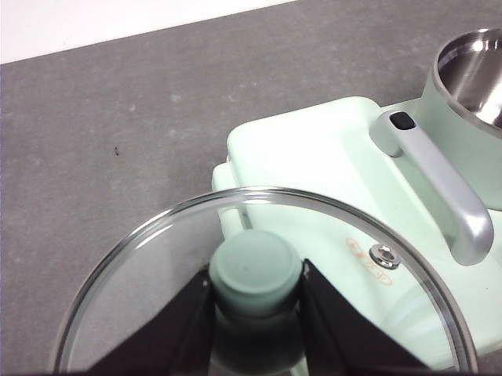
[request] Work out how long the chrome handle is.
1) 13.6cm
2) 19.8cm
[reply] 1)
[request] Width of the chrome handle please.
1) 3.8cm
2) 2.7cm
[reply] 1)
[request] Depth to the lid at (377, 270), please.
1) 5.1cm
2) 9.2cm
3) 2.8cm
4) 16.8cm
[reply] 4)
